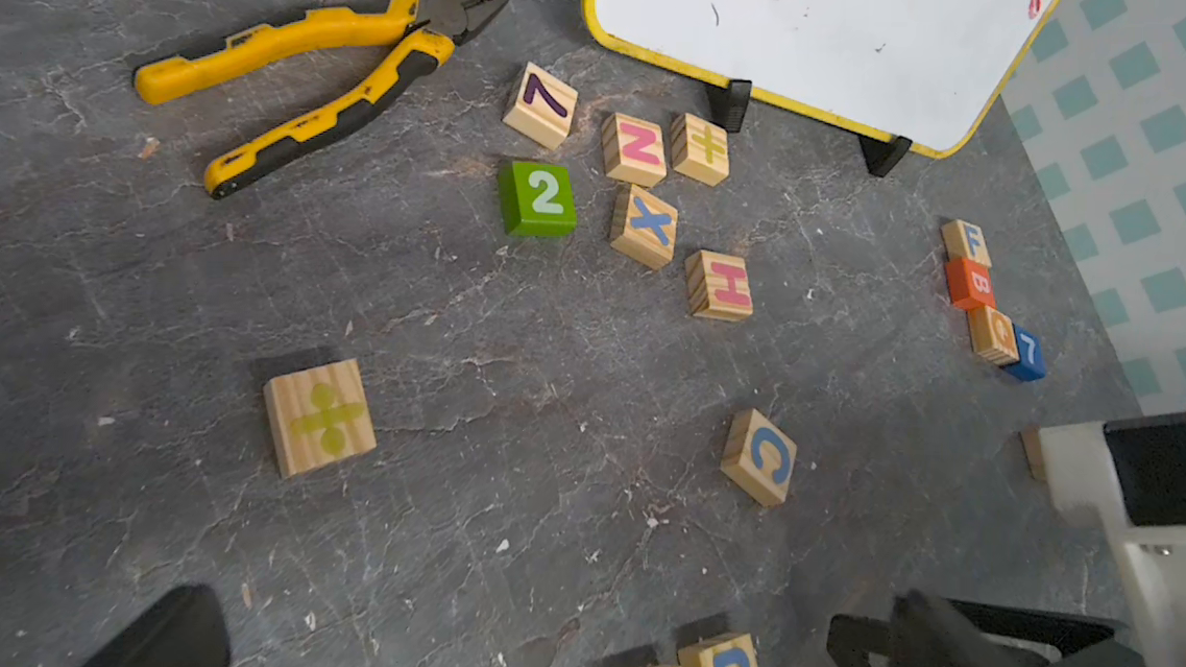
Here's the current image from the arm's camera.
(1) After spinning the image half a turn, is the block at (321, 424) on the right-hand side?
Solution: Yes
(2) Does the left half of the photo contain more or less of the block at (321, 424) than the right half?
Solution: More
